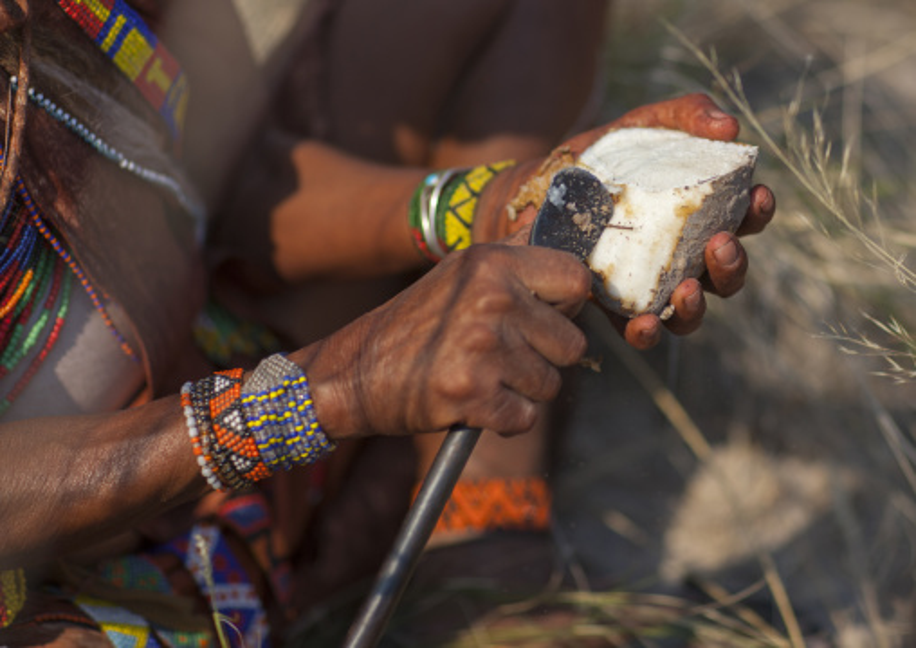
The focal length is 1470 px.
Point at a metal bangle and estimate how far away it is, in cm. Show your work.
Position in the image: (433, 213)
Edges: (431, 251), (444, 172)
Size in the image = √((444 − 431)² + (251 − 172)²) = 80 px
Actual size ≈ 3.6 cm
Distance = focal length × actual size ÷ size in the image = 1470 × 3.6 ÷ 80 = 66.2 cm
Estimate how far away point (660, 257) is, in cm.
55.3
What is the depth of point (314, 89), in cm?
77.8
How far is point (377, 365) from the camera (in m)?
0.54
